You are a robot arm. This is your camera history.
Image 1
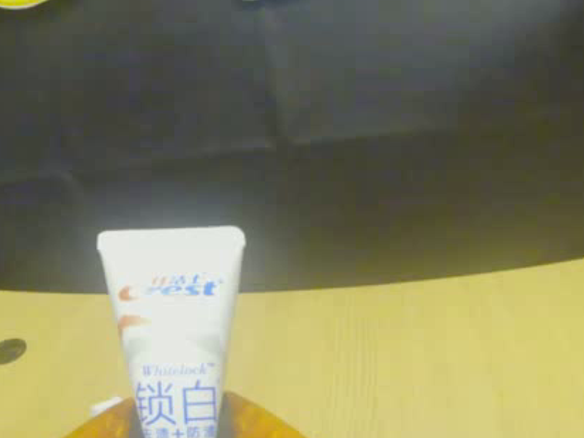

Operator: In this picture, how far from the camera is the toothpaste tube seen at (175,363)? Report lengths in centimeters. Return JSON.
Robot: {"result_cm": 11.5}
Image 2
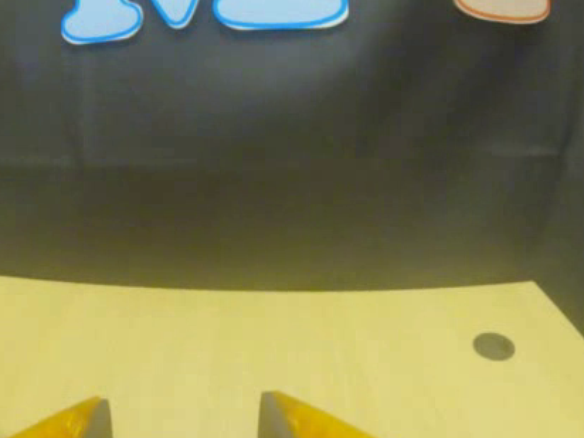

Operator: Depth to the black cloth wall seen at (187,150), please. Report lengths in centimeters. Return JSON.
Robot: {"result_cm": 51.0}
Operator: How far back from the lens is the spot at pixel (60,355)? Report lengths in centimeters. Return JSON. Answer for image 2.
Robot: {"result_cm": 37.6}
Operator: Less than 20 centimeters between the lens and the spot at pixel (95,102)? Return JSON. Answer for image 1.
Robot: {"result": false}
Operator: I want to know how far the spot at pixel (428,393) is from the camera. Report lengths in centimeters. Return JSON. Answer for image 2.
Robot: {"result_cm": 36.0}
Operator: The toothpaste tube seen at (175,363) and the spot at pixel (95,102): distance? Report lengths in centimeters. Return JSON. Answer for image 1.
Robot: {"result_cm": 44.0}
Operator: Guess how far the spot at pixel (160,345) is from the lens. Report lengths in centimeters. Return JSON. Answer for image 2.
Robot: {"result_cm": 41.2}
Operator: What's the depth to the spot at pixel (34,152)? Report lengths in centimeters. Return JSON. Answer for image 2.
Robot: {"result_cm": 50.2}
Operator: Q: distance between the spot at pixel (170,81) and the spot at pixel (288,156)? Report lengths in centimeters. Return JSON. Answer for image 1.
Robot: {"result_cm": 15.3}
